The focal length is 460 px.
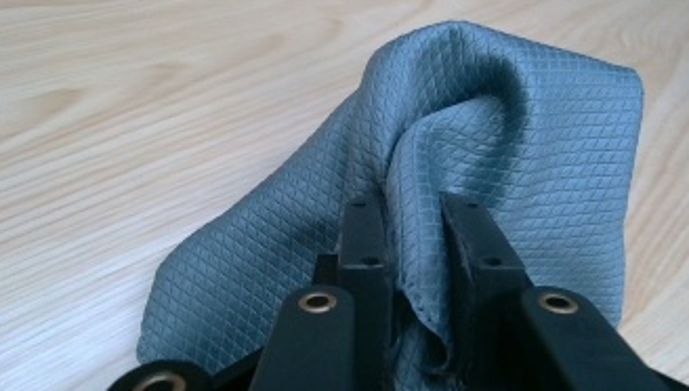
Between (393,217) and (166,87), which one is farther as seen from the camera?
(166,87)

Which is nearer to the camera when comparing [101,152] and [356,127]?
[356,127]

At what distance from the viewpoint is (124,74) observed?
175 millimetres

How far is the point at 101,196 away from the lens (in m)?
0.146

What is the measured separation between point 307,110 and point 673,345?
6.39 inches

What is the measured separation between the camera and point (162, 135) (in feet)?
0.535

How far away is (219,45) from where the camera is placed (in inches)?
7.66

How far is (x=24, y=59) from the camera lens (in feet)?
0.555

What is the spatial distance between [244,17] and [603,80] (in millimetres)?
159

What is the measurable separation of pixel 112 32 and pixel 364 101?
0.135 metres

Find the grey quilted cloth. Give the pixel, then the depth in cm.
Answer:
(507, 133), 10.0 cm

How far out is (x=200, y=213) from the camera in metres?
0.149

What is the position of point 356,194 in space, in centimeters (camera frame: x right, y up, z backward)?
(0.3, 0.0, -10.6)

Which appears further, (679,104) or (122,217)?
(679,104)

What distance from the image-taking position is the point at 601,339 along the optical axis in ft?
0.196

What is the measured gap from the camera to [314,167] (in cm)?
11.6

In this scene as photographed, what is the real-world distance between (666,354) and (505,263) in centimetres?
12.8

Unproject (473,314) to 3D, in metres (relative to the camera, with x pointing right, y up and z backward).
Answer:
(0.021, -0.020, -0.074)
